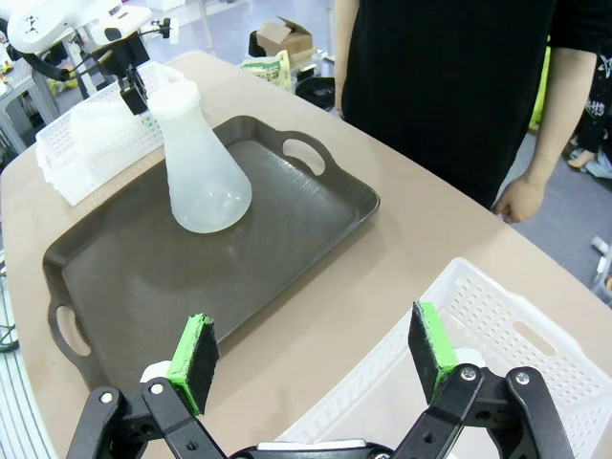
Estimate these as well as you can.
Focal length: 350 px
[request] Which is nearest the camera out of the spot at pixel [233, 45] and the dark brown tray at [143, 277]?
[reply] the dark brown tray at [143, 277]
